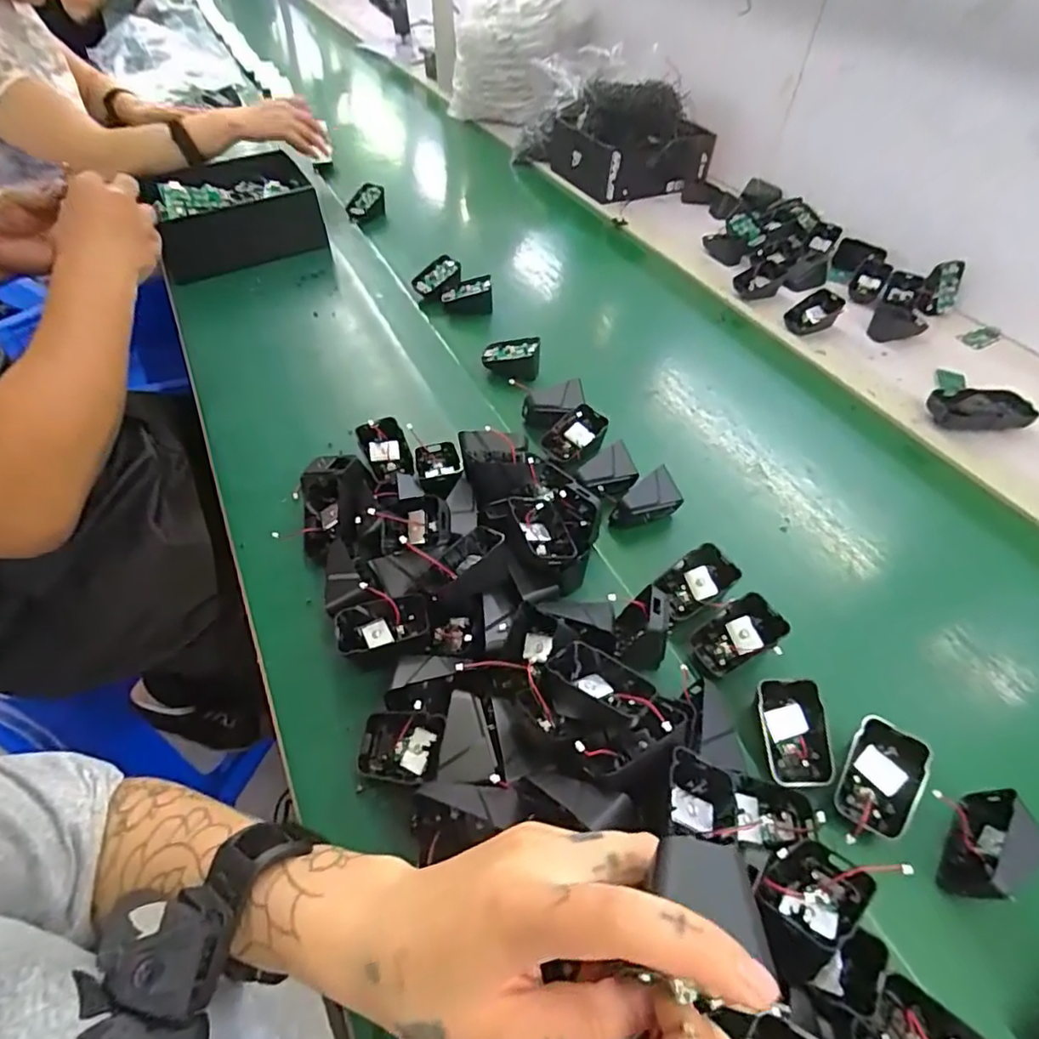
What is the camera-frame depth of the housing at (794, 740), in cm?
42.3
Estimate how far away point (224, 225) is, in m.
0.861
